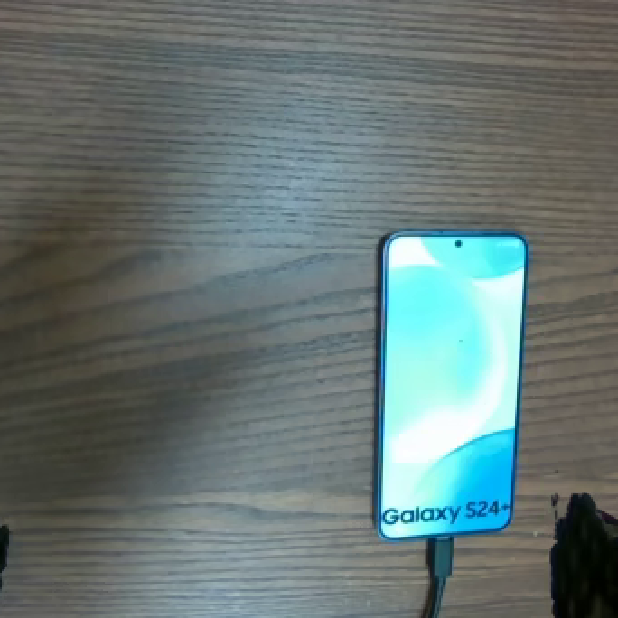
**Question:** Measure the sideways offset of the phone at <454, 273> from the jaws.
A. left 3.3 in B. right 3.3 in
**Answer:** B. right 3.3 in

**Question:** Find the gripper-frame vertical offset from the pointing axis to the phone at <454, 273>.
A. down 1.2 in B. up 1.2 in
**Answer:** A. down 1.2 in

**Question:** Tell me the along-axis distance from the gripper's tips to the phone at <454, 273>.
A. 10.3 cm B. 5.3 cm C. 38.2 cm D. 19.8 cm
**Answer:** D. 19.8 cm

